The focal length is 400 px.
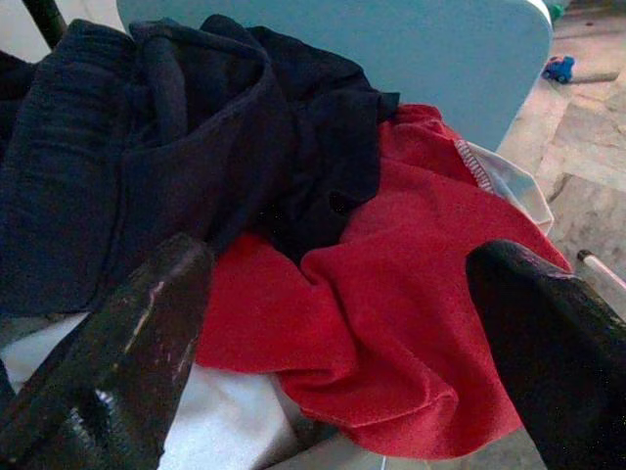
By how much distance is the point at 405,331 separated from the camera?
0.146 m

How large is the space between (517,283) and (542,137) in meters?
1.233

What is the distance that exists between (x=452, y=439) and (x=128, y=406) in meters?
0.123

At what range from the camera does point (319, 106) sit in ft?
0.748

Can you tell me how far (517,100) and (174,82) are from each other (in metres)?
0.243

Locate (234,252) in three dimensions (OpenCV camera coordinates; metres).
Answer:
(-0.036, 0.009, 0.179)

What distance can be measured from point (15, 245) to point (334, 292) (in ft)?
0.382

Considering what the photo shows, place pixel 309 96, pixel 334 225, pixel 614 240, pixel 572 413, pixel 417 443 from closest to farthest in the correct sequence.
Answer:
pixel 572 413 < pixel 417 443 < pixel 334 225 < pixel 309 96 < pixel 614 240

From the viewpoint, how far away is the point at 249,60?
209mm

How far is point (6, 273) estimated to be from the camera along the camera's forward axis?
13.3 centimetres

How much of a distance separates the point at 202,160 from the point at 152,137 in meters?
0.024

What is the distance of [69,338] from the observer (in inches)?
2.42

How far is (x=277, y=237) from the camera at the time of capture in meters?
0.192

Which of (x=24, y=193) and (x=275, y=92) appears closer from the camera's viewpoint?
(x=24, y=193)

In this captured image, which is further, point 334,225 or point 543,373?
point 334,225

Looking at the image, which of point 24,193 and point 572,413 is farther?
point 24,193

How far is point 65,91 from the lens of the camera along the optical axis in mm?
163

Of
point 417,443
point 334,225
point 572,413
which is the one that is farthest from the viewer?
point 334,225

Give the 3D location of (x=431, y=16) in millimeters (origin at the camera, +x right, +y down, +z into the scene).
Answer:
(82, -150, 273)

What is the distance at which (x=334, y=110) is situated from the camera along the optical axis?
0.227 m

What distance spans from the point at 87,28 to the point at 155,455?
0.200 meters

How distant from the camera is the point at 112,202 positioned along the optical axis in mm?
149

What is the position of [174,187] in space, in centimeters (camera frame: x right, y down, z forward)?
(-5.3, -1.7, 15.2)
